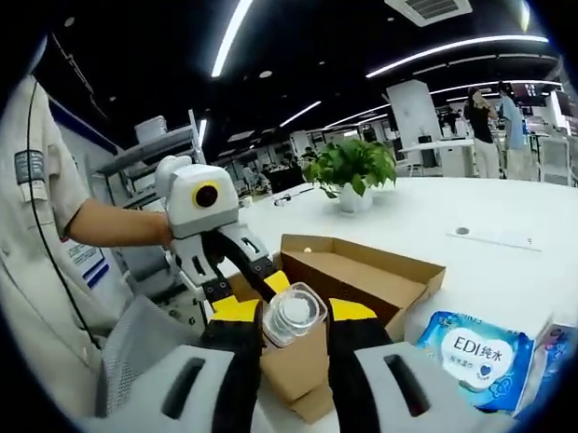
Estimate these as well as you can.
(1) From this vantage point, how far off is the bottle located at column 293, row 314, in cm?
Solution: 10.3 cm
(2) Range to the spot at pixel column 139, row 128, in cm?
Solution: 182.6 cm
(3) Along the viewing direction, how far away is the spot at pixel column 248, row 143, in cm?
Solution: 579.6 cm
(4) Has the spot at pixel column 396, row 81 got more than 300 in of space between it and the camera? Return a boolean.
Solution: false
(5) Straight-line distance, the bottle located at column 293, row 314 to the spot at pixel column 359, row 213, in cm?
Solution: 69.2 cm
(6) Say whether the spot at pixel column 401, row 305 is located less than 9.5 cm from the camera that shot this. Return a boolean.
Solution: false
